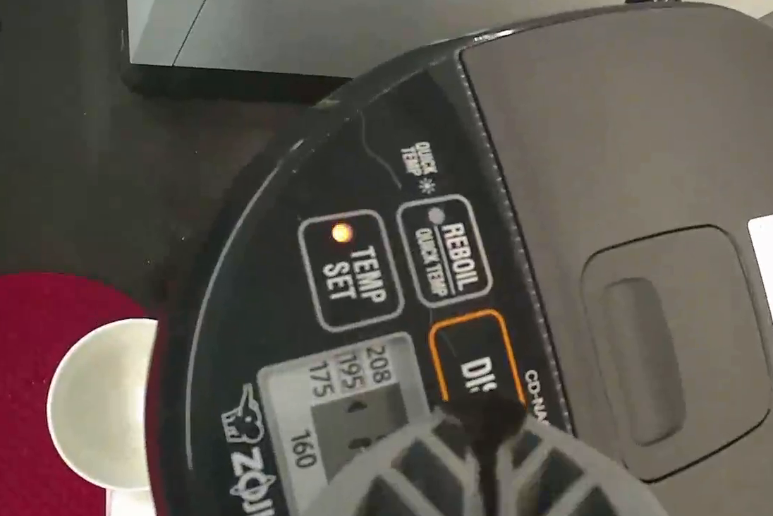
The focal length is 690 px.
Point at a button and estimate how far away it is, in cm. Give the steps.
Position in the image: (472, 373)
Edges: (437, 370), (513, 354)
Size in pixels = √((513 − 437)² + (370 − 354)²) = 78 px
Physical size ≈ 1.7 cm
Depth = focal length × physical size ÷ size in pixels = 690 × 1.7 ÷ 78 = 15.0 cm
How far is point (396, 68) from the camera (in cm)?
15.7
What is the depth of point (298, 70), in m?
0.442
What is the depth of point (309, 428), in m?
0.126
